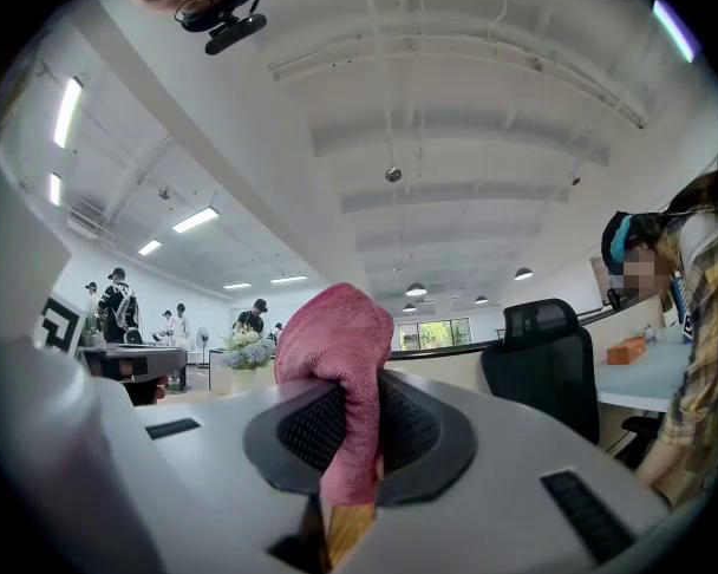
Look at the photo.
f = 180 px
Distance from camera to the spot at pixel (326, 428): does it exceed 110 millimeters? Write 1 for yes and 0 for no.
0

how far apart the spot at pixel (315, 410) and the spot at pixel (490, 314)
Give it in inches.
314.8 inches

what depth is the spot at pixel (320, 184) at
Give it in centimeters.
247.5 centimeters

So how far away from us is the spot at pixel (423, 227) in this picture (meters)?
3.771 meters

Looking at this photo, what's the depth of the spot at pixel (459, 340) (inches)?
235.9 inches

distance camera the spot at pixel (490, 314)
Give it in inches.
237.5 inches

